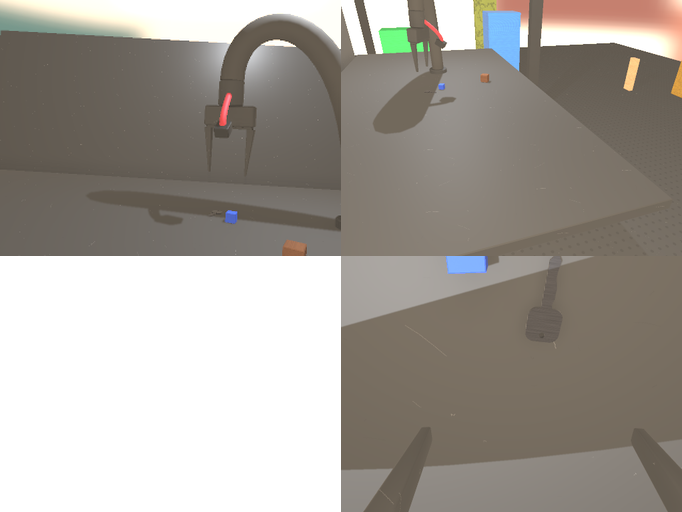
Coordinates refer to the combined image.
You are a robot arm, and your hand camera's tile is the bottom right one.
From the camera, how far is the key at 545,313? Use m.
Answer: 0.193 m
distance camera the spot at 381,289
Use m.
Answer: 0.185 m
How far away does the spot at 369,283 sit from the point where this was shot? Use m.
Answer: 0.183 m
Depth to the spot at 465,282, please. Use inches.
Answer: 7.3 in
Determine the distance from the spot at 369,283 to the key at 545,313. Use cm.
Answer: 11.5 cm
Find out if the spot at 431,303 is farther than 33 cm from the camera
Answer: no
